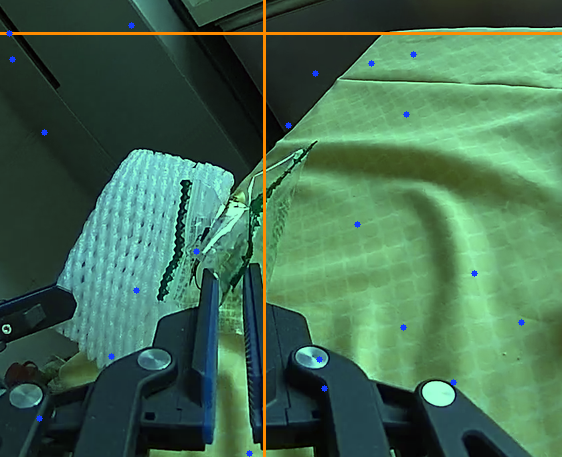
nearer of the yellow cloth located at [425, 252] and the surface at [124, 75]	the yellow cloth located at [425, 252]
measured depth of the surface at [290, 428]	67 mm
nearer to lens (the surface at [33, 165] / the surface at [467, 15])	the surface at [467, 15]
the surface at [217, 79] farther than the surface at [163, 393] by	685 mm
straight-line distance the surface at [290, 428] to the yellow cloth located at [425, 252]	159 mm
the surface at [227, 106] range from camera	788 mm
